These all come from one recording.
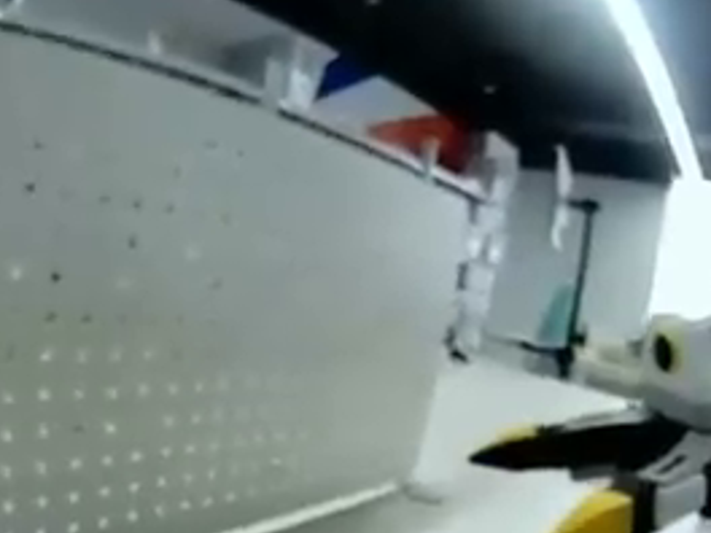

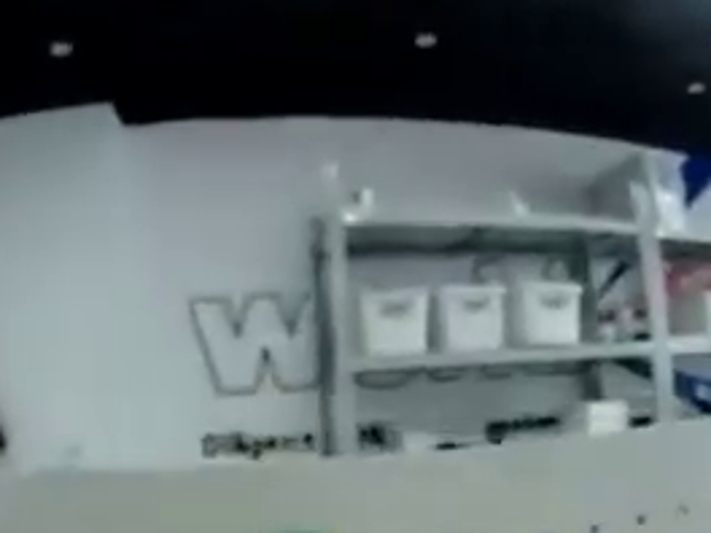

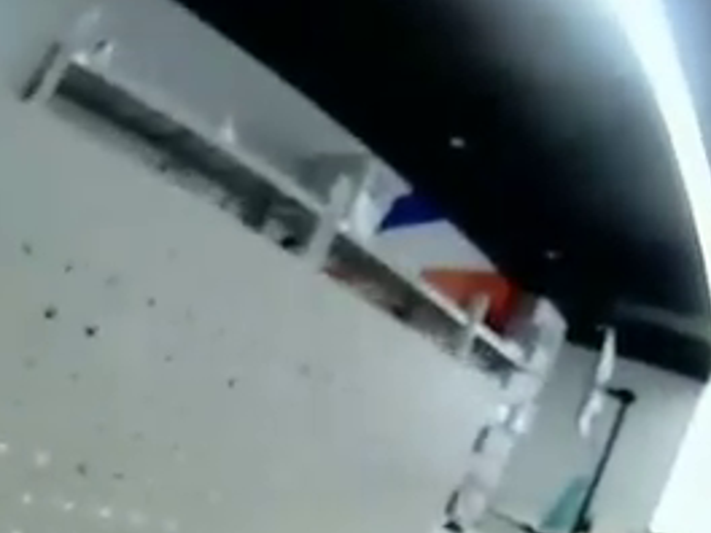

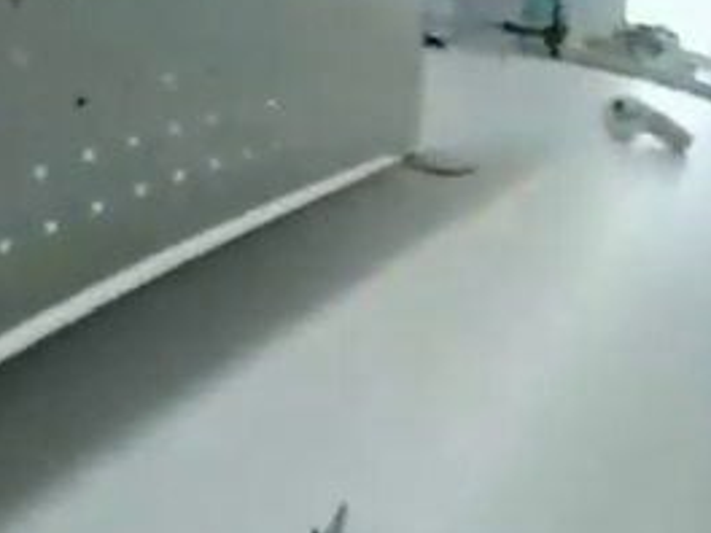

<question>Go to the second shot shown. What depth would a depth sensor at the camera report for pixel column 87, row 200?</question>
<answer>8.2 feet</answer>
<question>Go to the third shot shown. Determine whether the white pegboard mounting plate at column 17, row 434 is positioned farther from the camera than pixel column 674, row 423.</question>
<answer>Nope</answer>
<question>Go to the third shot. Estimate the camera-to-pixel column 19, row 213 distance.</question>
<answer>0.8 feet</answer>
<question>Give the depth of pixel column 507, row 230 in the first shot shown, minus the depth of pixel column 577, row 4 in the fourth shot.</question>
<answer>3.0 feet</answer>
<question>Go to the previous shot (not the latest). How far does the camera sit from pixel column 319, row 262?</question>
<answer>9.2 feet</answer>
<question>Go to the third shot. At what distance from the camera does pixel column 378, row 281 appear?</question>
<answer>12.4 feet</answer>
